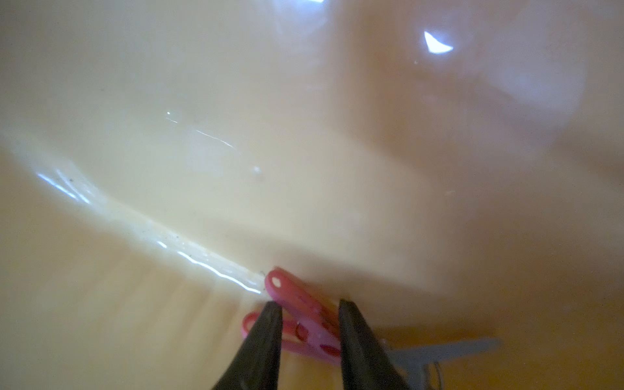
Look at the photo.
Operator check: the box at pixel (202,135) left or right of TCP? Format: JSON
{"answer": "left"}

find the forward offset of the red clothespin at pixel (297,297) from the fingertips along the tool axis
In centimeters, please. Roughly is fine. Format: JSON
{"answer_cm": 1}

